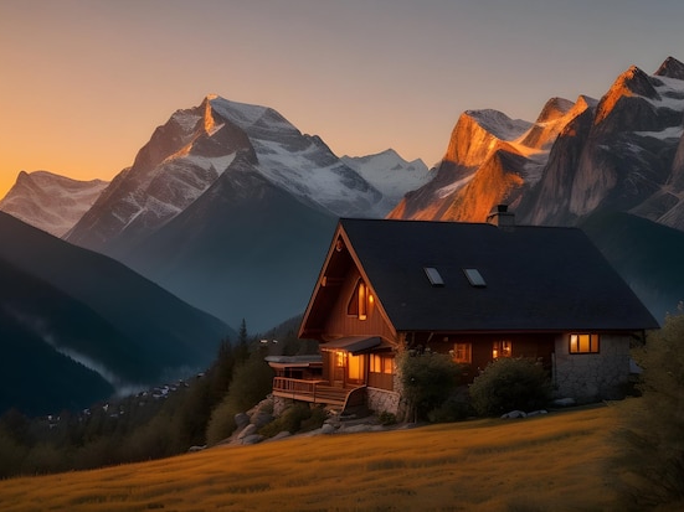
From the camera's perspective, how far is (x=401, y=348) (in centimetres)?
4132

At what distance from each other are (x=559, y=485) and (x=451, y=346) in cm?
2200

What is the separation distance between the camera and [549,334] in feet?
145

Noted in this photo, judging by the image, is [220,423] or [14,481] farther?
[220,423]

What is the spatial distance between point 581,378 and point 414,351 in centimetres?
987

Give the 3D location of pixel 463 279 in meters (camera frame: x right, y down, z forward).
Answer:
(6.47, 1.26, 45.34)

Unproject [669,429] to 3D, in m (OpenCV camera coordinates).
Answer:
(6.57, 3.48, 16.99)

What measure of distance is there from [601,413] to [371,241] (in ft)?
56.5

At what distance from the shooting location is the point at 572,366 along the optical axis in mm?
43976

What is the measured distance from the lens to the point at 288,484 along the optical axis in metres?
24.3

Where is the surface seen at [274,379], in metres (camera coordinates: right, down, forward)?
(-4.25, 7.89, 54.38)

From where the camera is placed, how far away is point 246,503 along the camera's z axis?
2157 cm

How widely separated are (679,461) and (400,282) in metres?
27.2

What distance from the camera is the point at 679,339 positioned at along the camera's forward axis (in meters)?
17.6

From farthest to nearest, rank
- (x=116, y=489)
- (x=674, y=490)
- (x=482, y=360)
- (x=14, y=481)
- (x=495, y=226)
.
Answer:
(x=495, y=226), (x=482, y=360), (x=14, y=481), (x=116, y=489), (x=674, y=490)

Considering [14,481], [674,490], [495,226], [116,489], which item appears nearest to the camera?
[674,490]

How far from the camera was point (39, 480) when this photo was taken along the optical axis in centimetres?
3034

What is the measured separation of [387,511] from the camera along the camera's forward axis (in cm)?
1967

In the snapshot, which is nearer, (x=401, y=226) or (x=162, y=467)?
(x=162, y=467)

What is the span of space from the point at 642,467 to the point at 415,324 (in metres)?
23.7

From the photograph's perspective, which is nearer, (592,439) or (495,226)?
(592,439)

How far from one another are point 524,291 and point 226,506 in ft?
90.4

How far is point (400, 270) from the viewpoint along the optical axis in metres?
44.7
